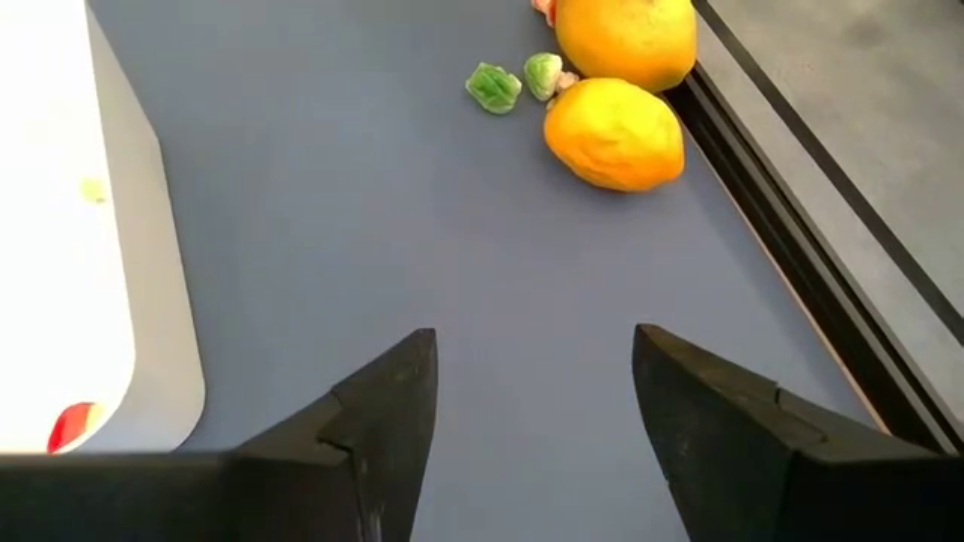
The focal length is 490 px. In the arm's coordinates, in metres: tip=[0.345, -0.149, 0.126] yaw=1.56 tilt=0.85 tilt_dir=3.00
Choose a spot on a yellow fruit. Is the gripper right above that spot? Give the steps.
Yellow fruit: at (610, 128)
Spot straight below the gripper: (464, 438)
Offset right in the picture ≈ 0.065 m
Offset up in the picture ≈ 0.143 m
Picture right, in the arm's axes = (cos(yaw), sin(yaw)) = (cos(1.56), sin(1.56)) = (0.011, 1.000)
Picture up, in the arm's axes = (-sin(yaw), cos(yaw)) = (-1.000, 0.011)
Move = offset right · picture right + offset up · picture up = 0.065 · (0.011, 1.000) + 0.143 · (-1.000, 0.011) = (-0.142, 0.067) m
Goal = tip + move = (0.345, -0.149) + (-0.142, 0.067) = (0.203, -0.082) m
Length of the move = √((-0.142)² + 0.067²) = 0.157 m
Lined up (within 0.02 m)? 0.157 ≥ 0.02, so no
